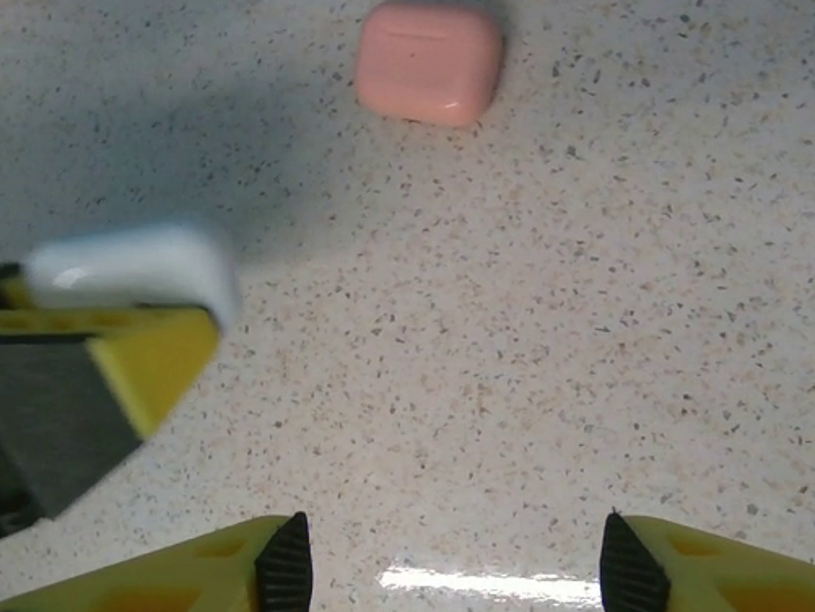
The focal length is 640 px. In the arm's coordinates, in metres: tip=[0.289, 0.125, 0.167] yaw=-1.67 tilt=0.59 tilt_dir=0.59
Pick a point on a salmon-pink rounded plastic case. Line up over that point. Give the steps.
Salmon-pink rounded plastic case: at (430, 61)
Where the gripper would land: (620, 396)
Error right in the image ≈ -0.065 m
Error up in the image ≈ 0.127 m
Image right, in the arm's axes = (cos(yaw), sin(yaw)) = (cos(-1.67), sin(-1.67)) = (-0.099, -0.995)
Image up, in the arm's axes = (-sin(yaw), cos(yaw)) = (0.995, -0.099)
Move = error right × image right + error up × image up = -0.065 × (-0.099, -0.995) + 0.127 × (0.995, -0.099) = (0.133, 0.052) m
Goal = tip + move = (0.289, 0.125) + (0.133, 0.052) = (0.422, 0.177) m
Length of the move = √(0.133² + 0.052²) = 0.143 m
Already lined up (within 0.02 m)? 0.143 ≥ 0.02, so no
